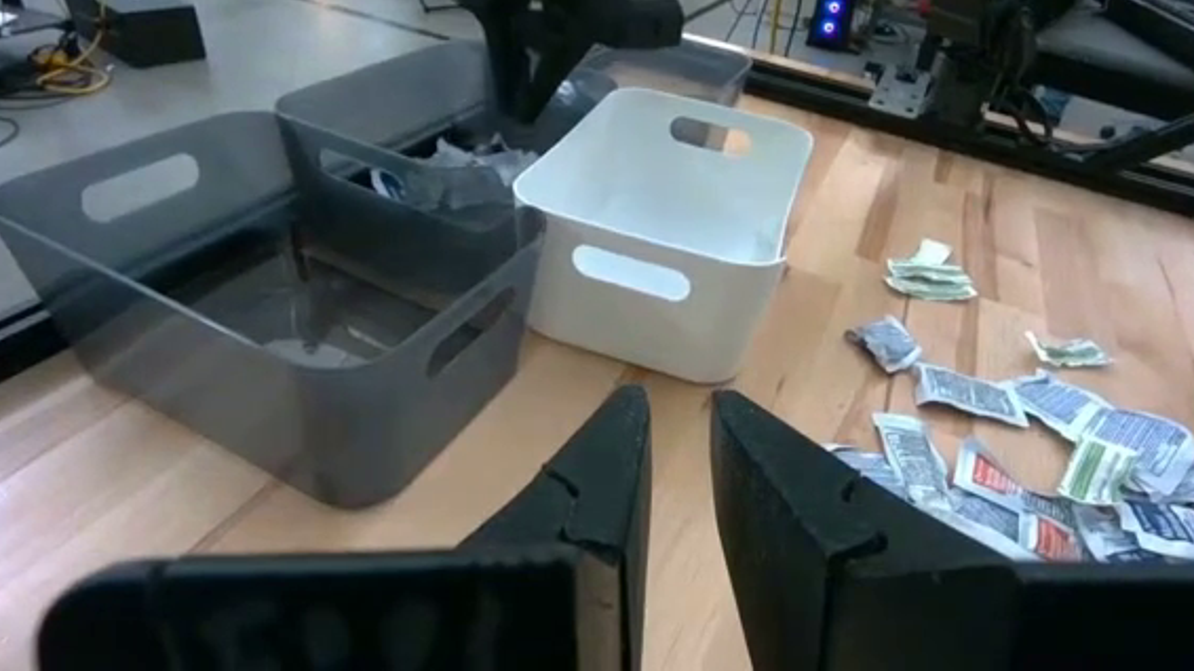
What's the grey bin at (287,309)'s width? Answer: 228 millimetres
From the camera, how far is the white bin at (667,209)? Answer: 508 millimetres
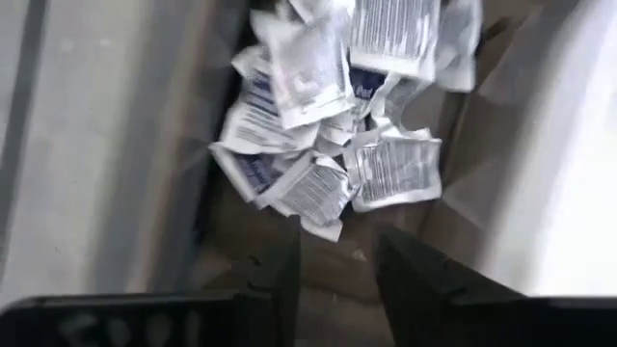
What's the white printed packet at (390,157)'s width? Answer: 47 millimetres
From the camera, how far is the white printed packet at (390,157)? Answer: 158 millimetres
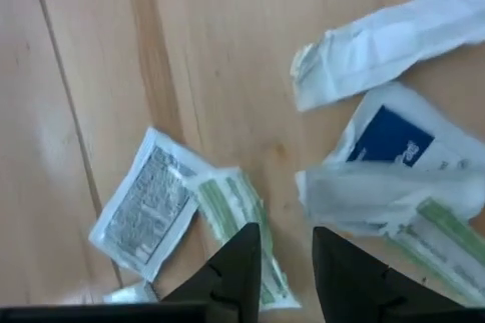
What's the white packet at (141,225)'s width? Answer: 31 millimetres
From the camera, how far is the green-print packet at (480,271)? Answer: 107 millimetres
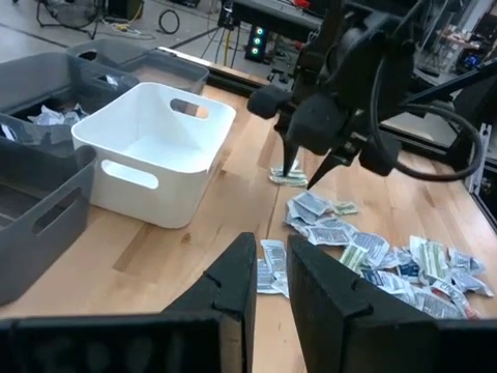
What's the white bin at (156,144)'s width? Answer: 147 millimetres
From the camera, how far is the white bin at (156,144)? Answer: 502 millimetres
